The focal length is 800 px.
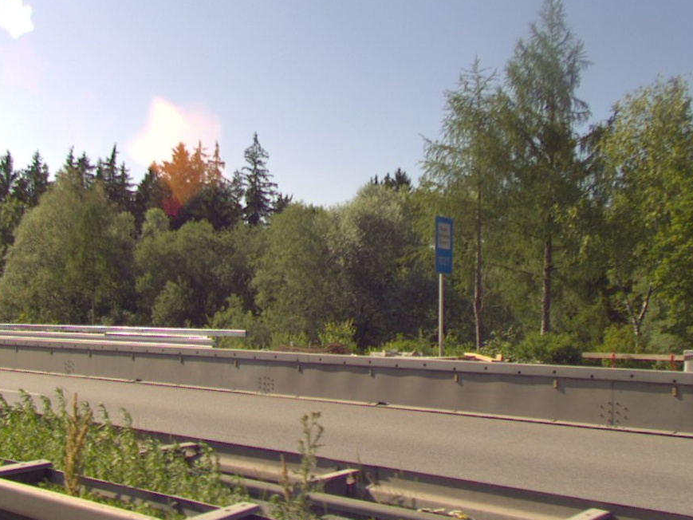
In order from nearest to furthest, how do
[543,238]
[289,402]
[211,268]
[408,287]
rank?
[289,402] < [543,238] < [408,287] < [211,268]

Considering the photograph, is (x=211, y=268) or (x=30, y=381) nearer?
(x=30, y=381)

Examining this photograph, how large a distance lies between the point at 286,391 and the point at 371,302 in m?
27.5

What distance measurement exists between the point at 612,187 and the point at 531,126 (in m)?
3.13

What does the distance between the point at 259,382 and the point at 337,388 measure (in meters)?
1.71

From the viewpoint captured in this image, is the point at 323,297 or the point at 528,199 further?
the point at 323,297

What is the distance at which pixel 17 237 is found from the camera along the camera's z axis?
6135 cm

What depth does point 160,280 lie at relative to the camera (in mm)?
51994

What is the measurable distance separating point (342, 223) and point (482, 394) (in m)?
30.5

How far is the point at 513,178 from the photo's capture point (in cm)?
2369

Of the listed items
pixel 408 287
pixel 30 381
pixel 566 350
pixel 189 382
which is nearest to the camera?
pixel 189 382

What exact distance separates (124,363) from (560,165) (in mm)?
14167

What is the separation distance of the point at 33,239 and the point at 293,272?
26681mm

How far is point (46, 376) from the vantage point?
57.6ft

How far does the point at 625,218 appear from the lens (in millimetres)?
21947

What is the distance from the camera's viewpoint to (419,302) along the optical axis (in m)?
40.2

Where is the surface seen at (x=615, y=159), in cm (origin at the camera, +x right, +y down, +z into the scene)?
(680, -246, 2135)

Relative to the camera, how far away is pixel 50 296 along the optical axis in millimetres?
57468

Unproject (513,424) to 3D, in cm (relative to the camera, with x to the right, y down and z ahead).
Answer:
(220, 214, 1085)

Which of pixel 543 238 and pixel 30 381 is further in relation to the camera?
pixel 543 238

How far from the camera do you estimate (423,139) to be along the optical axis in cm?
2264

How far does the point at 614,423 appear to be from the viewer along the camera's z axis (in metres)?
10.6

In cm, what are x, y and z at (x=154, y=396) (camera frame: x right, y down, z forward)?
(-345, 238, 1391)
